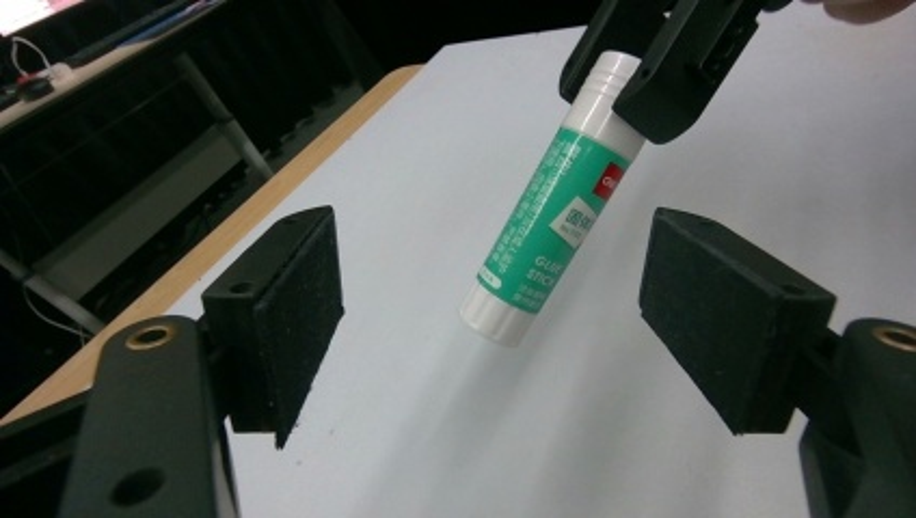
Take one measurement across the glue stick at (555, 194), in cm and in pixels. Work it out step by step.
Actual span ≈ 2.4 cm
Opposite edges: (530, 180), (596, 217)
Span in the image = √((596 - 530)² + (217 - 180)²) = 76 px
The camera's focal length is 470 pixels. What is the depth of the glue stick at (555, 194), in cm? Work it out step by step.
Distance = focal length × actual span / span in the image = 470 × 2.4 / 76 = 14.8 cm
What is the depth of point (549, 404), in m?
0.203
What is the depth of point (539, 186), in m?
0.150
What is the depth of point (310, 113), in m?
2.370
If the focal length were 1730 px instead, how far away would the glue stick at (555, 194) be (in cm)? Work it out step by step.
Distance = focal length × actual span / span in the image = 1730 × 2.4 / 76 = 54.6 cm
